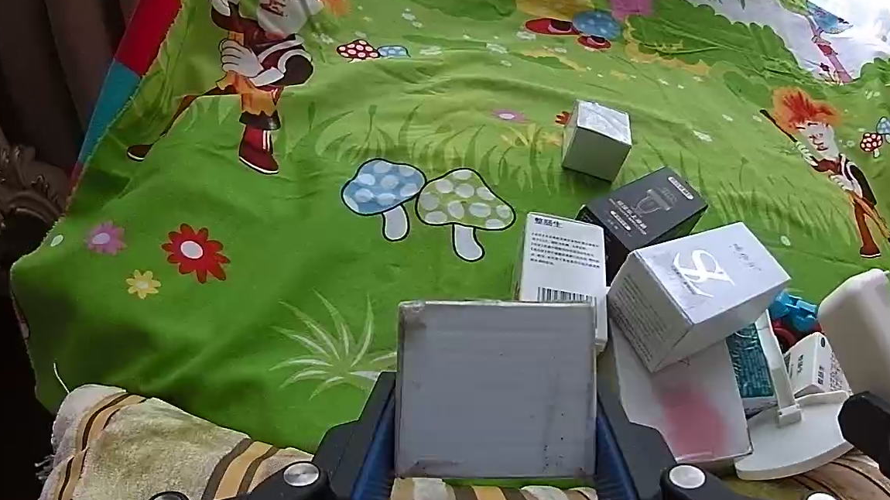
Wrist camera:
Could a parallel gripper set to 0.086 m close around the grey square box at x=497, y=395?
yes
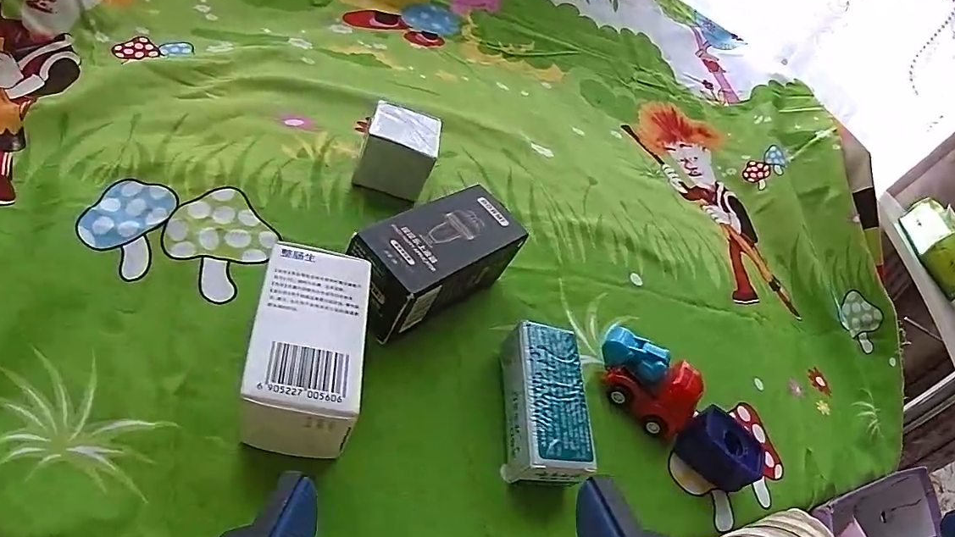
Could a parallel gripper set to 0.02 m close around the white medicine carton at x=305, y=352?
no
